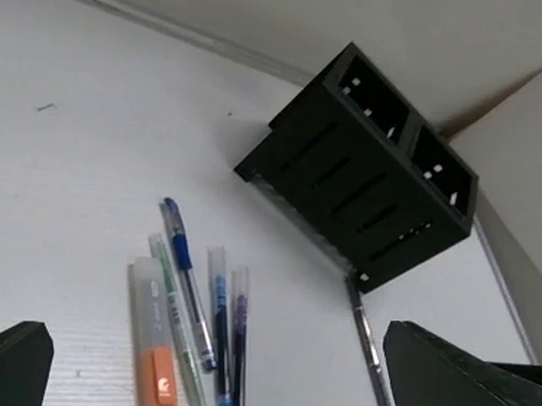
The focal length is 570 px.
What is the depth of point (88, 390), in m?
0.36
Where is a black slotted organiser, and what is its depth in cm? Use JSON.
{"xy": [351, 155], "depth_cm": 48.9}
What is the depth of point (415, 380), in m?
0.13
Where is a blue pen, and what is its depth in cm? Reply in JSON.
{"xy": [171, 211], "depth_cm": 47.2}
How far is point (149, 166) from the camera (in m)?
0.49
